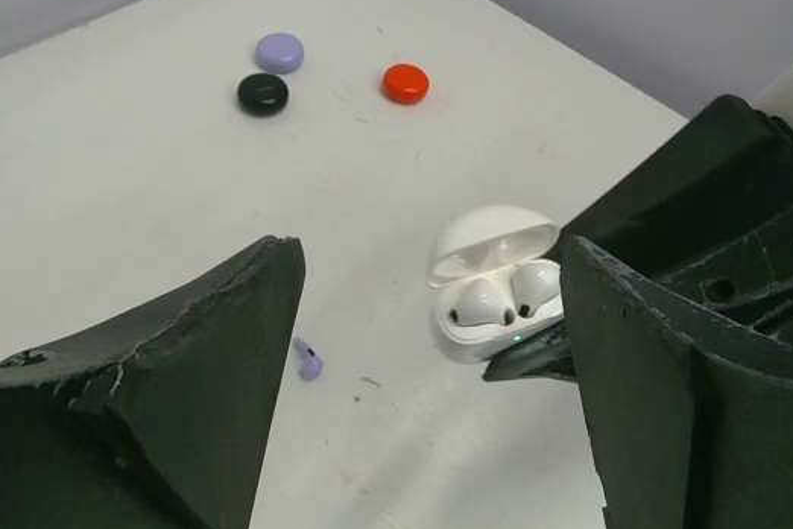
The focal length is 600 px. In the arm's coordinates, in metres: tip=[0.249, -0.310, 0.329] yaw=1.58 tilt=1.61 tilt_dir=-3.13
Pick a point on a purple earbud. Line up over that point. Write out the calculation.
Purple earbud: pixel (312, 365)
Where the gripper would land: (332, 526)
Error right in the picture ≈ -0.027 m
Error up in the picture ≈ 0.098 m
Picture right, in the arm's axes = (cos(yaw), sin(yaw)) = (cos(1.58), sin(1.58)) = (-0.009, 1.000)
Picture up, in the arm's axes = (-sin(yaw), cos(yaw)) = (-1.000, -0.009)
Move = error right × picture right + error up × picture up = -0.027 × (-0.009, 1.000) + 0.098 × (-1.000, -0.009) = (-0.098, -0.028) m
New position = tip + move = (0.249, -0.310) + (-0.098, -0.028) = (0.151, -0.338) m
Length of the move = √((-0.098)² + (-0.028)²) = 0.102 m
Lined up already (within 0.02 m)? 0.102 ≥ 0.02, so no
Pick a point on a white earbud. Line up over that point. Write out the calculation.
White earbud: pixel (535, 281)
Where the gripper would land: (332, 526)
Error right in the picture ≈ 0.043 m
Error up in the picture ≈ 0.019 m
Picture right, in the arm's axes = (cos(yaw), sin(yaw)) = (cos(1.58), sin(1.58)) = (-0.009, 1.000)
Picture up, in the arm's axes = (-sin(yaw), cos(yaw)) = (-1.000, -0.009)
Move = error right × picture right + error up × picture up = 0.043 × (-0.009, 1.000) + 0.019 × (-1.000, -0.009) = (-0.019, 0.043) m
New position = tip + move = (0.249, -0.310) + (-0.019, 0.043) = (0.230, -0.267) m
Length of the move = √((-0.019)² + 0.043²) = 0.047 m
Lined up already (within 0.02 m)? 0.047 ≥ 0.02, so no
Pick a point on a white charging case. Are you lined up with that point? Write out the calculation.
White charging case: pixel (491, 240)
Where the gripper would land: (332, 526)
Error right in the picture ≈ 0.025 m
Error up in the picture ≈ 0.024 m
Picture right, in the arm's axes = (cos(yaw), sin(yaw)) = (cos(1.58), sin(1.58)) = (-0.009, 1.000)
Picture up, in the arm's axes = (-sin(yaw), cos(yaw)) = (-1.000, -0.009)
Move = error right × picture right + error up × picture up = 0.025 × (-0.009, 1.000) + 0.024 × (-1.000, -0.009) = (-0.024, 0.025) m
New position = tip + move = (0.249, -0.310) + (-0.024, 0.025) = (0.225, -0.285) m
Length of the move = √((-0.024)² + 0.025²) = 0.035 m
Lined up (within 0.02 m)? 0.035 ≥ 0.02, so no
